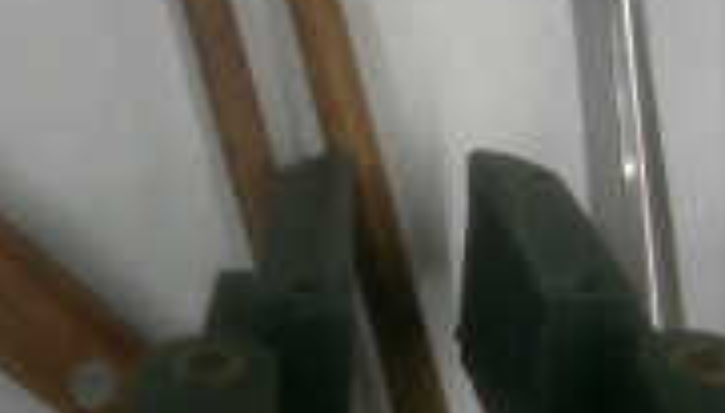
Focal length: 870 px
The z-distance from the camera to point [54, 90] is 4.4 in.
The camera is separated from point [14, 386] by 4.6 in.
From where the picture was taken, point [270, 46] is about 4.5 in away.
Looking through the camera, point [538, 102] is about 4.7 in away.
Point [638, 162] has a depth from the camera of 4.9 in.
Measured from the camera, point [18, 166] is 4.4 in away.
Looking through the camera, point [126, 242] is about 4.5 in away.
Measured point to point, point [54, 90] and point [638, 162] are 3.2 in apart.
